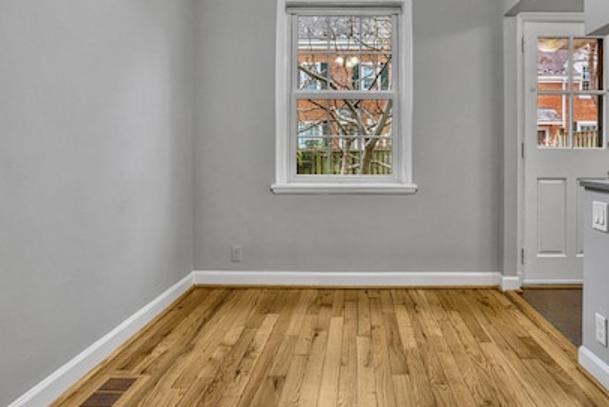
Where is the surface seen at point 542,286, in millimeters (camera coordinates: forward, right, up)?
(3764, 1865, -644)

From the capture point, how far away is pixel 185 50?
12.0 ft

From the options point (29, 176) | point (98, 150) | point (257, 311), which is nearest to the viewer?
point (29, 176)

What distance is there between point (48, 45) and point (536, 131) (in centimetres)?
326

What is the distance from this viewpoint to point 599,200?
7.13ft

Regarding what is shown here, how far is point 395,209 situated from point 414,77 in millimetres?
1038

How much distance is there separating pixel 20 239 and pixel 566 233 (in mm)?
3582

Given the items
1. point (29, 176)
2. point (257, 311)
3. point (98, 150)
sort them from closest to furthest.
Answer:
point (29, 176)
point (98, 150)
point (257, 311)

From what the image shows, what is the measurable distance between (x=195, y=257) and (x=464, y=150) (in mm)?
2262

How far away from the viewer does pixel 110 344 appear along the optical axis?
9.01 ft

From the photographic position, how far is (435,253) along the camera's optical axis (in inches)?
150

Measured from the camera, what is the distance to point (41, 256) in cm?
214

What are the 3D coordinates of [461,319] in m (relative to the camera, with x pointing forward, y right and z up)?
(3.10, 1.00, -0.72)

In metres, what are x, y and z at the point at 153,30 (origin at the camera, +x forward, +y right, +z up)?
(3.12, -0.94, 1.09)

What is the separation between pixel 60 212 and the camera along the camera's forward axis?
2259mm

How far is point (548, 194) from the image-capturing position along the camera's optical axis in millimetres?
3723

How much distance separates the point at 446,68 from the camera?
366 cm

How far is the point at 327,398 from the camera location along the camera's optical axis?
2170mm

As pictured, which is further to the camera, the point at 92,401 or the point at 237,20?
the point at 237,20

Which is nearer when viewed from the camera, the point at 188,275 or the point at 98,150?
the point at 98,150

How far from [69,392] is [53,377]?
0.13m

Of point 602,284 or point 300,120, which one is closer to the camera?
point 602,284

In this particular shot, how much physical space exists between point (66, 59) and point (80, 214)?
0.70m
